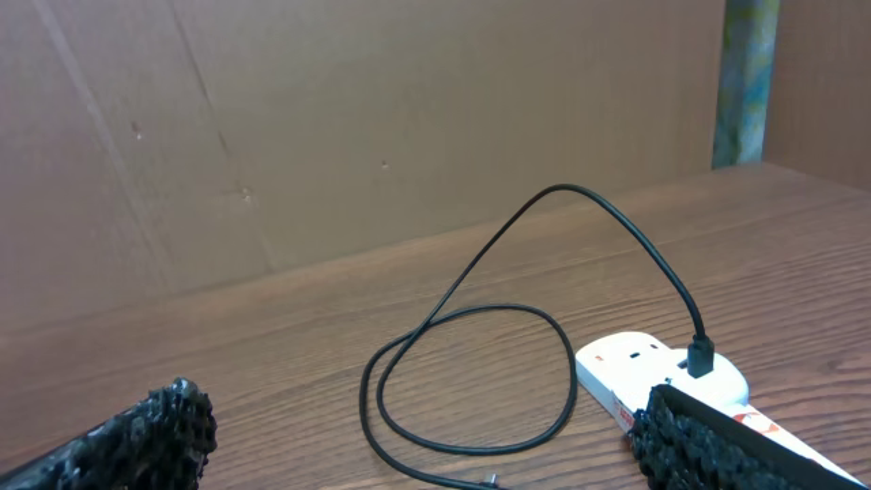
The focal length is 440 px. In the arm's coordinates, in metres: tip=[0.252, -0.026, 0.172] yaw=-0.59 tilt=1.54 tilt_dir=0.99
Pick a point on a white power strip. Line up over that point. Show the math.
White power strip: at (628, 362)
Where the gripper would land: below the picture
Error right in the picture ≈ 0.108 m
Error up in the picture ≈ 0.173 m
Picture right, in the arm's axes = (cos(yaw), sin(yaw)) = (cos(-0.59), sin(-0.59)) = (0.831, -0.556)
Picture up, in the arm's axes = (-sin(yaw), cos(yaw)) = (0.556, 0.831)
Move = error right * picture right + error up * picture up = 0.108 * (0.831, -0.556) + 0.173 * (0.556, 0.831) = (0.186, 0.084) m
Goal = tip + move = (0.252, -0.026) + (0.186, 0.084) = (0.438, 0.058) m
Distance to move = sqrt(0.186^2 + 0.084^2) = 0.204 m
Lined up already (within 0.02 m)? 0.204 >= 0.02, so no
